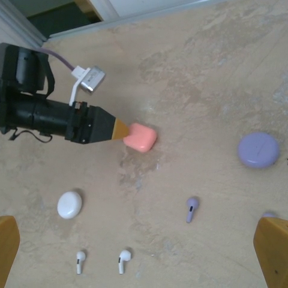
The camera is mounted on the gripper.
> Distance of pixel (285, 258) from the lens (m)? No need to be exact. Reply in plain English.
In camera coordinates, pixel (285, 258) has a depth of 0.08 m.
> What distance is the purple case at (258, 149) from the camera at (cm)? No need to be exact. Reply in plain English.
Relative to the camera, the purple case at (258, 149) sits at a depth of 31 cm.
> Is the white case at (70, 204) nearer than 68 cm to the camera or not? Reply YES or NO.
YES.
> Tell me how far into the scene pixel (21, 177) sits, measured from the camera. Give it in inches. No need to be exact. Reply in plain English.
Pixel (21, 177) has a depth from the camera of 21 in.
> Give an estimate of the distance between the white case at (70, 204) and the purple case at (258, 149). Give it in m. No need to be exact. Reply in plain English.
distance from the white case at (70, 204) to the purple case at (258, 149) is roughly 0.32 m
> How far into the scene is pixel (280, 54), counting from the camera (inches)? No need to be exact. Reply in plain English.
Pixel (280, 54) appears at a camera distance of 15 in.
